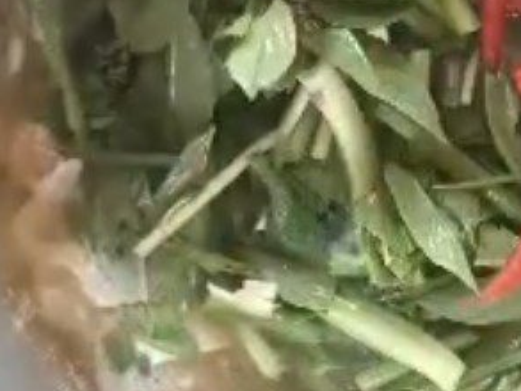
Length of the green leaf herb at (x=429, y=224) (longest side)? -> 3.8 centimetres
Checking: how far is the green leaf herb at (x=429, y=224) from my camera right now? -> 79.7 centimetres
